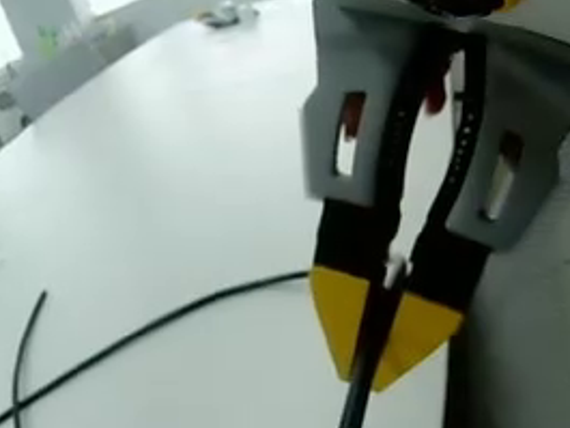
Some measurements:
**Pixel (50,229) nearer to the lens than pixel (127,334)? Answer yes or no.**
No

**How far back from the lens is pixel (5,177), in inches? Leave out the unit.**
33.4

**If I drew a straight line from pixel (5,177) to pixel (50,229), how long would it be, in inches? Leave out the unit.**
16.7

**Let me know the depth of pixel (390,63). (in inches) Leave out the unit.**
5.0

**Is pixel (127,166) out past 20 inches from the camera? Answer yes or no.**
Yes

